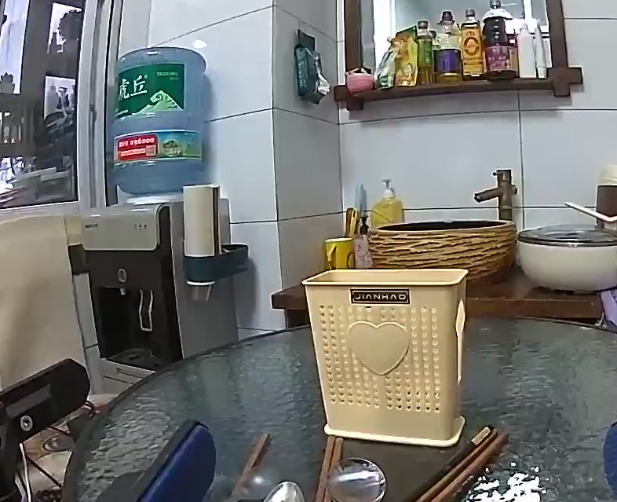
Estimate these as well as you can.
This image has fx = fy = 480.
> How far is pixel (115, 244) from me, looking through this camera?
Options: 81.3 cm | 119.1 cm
119.1 cm
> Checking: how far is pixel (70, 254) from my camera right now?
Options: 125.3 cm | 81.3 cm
125.3 cm
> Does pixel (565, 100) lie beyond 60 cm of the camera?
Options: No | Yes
Yes
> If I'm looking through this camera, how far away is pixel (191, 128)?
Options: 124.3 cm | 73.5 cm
124.3 cm
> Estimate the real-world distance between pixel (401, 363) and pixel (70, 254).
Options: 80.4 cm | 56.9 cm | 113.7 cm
113.7 cm
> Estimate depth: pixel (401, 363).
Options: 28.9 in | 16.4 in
16.4 in
